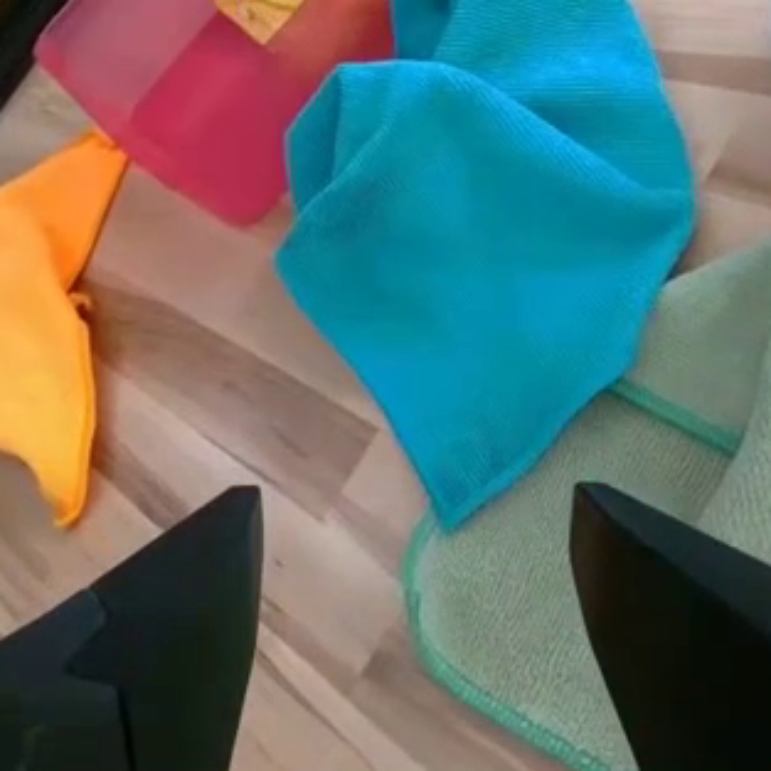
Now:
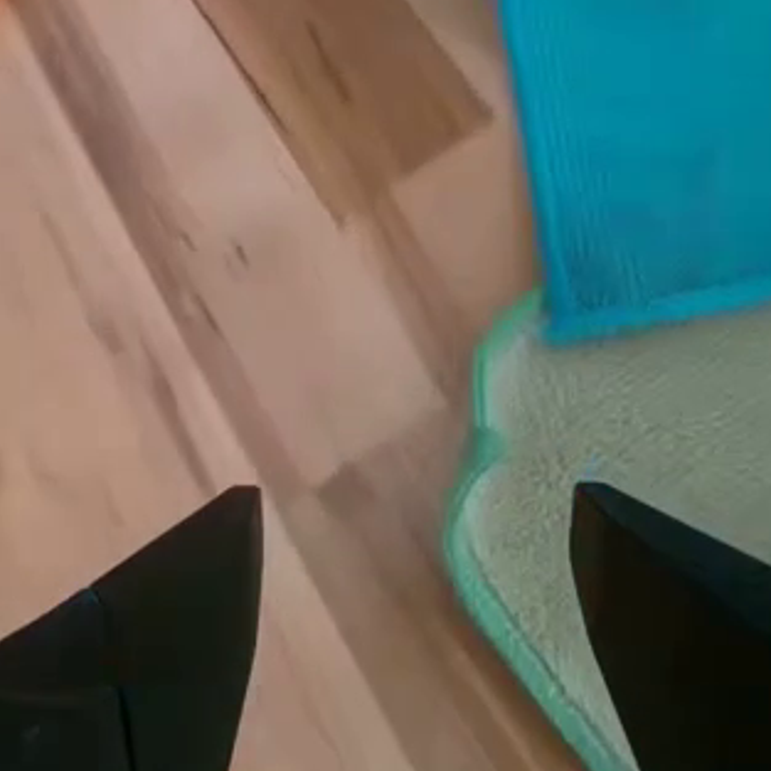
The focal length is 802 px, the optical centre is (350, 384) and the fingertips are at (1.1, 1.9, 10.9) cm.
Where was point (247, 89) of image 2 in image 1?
[252, 474]
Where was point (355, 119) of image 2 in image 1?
[312, 463]
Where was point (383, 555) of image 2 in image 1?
[411, 696]
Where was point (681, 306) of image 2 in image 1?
[501, 481]
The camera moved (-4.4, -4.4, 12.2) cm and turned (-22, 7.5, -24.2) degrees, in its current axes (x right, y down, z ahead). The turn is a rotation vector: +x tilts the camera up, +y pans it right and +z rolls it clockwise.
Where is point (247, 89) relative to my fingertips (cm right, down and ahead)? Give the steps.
Same point in image 1: (252, 474)
Lens distortion: small
Without the rotation = (252, 474) rotated by (22, -7.5, 24.2) degrees = (176, 91)
Disparity in x = 176 − 247 = -71 px
Pixels from centre = 176 − 350 = -174 px
Depth = (focal length × move right − pixels from centre × move ahead) / disparity = (802 × (-4.4) − (-174) × 12.2) / (-71) = (-3528.8 − (-2122.8)) / (-71) = -1406 / (-71) = 19.8 cm
Right of the camera = (x − centre x) × depth / focal length = (247 − 350) × 19.8 / 802 = -2.5 cm
Down from the camera = (y − centre y) × depth / focal length = (89 − 384) × 19.8 / 802 = -7.3 cm
From the fingertips = (right, down, depth) − fingertips = (-2.5, -7.3, 19.8) − (1.1, 1.9, 10.9) = (-3.6, -9.2, 8.9) cm
Between the fingers? no
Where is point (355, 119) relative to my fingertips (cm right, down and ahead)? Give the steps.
Same point in image 1: (312, 463)
Lens distortion: small
Without the rotation = (312, 463) rotated by (22, -7.5, 24.2) degrees = (240, 109)
Disparity in x = 240 − 355 = -115 px
Pixels from centre = 240 − 350 = -110 px
Depth = (focal length × move right − pixels from centre × move ahead) / disparity = (802 × (-4.4) − (-110) × 12.2) / (-115) = (-3528.8 − (-1342)) / (-115) = -2186.8 / (-115) = 19.0 cm
Right of the camera = (x − centre x) × depth / focal length = (355 − 350) × 19.0 / 802 = 0.1 cm
Down from the camera = (y − centre y) × depth / focal length = (119 − 384) × 19.0 / 802 = -6.3 cm
From the fingertips = (right, down, depth) − fingertips = (0.1, -6.3, 19.0) − (1.1, 1.9, 10.9) = (-1.0, -8.2, 8.1) cm
Between the fingers? no
